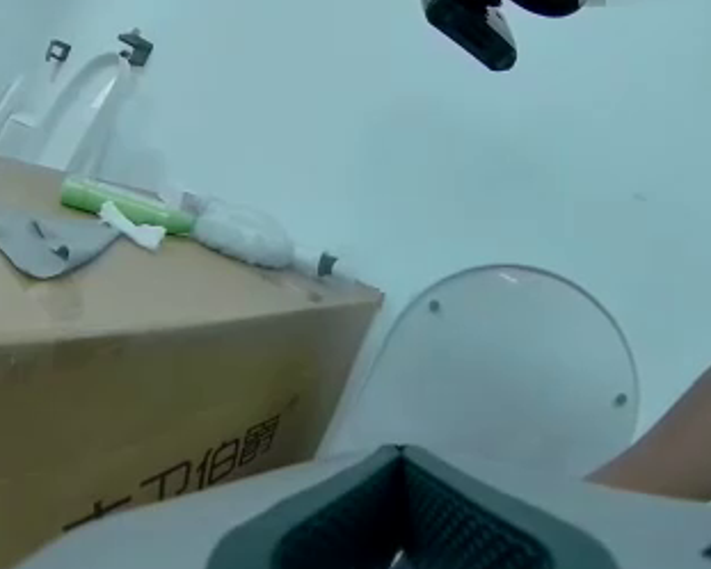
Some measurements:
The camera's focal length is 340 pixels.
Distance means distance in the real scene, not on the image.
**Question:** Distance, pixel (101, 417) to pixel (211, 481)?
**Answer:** 24.4 cm

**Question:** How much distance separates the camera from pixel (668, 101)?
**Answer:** 46.1 cm

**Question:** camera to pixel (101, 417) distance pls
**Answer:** 23.7 cm

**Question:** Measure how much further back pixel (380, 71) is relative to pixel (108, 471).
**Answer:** 44.9 cm

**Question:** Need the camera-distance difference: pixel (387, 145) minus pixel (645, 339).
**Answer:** 21.3 cm

